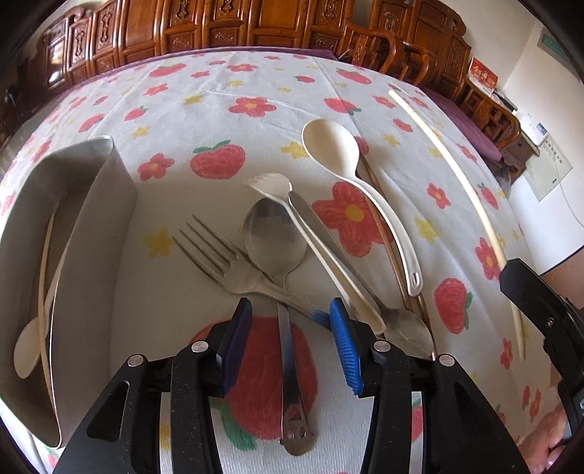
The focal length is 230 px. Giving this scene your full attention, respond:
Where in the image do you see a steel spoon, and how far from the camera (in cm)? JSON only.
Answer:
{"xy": [275, 240], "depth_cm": 14.6}

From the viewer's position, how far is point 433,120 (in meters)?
0.328

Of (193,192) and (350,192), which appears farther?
(350,192)

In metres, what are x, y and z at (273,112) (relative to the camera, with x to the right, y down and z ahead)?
(-0.021, -0.158, 0.226)

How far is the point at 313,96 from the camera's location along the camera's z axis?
0.866 feet

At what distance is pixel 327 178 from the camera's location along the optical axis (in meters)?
0.186

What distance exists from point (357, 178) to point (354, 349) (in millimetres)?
141

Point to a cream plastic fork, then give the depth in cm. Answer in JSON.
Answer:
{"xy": [310, 233], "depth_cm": 14.1}

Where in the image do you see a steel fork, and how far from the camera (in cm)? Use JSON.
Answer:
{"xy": [219, 251], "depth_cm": 14.1}

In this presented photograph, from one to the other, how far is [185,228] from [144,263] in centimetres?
3.9

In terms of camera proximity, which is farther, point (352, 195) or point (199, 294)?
point (352, 195)

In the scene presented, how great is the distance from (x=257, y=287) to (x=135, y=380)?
0.090 metres

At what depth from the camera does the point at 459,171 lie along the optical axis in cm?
25.1

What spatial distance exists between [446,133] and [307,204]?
0.371 m

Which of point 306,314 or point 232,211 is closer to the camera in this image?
point 306,314

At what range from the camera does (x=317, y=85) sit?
0.289 m

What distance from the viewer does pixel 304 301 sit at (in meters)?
0.135

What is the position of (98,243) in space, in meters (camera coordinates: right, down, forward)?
(-0.115, -0.003, 0.097)

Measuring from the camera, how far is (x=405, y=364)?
2.49 inches

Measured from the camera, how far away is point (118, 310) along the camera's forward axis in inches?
4.34

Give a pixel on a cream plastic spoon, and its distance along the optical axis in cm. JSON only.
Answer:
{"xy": [350, 175], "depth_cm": 18.1}

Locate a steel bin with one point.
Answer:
(91,218)
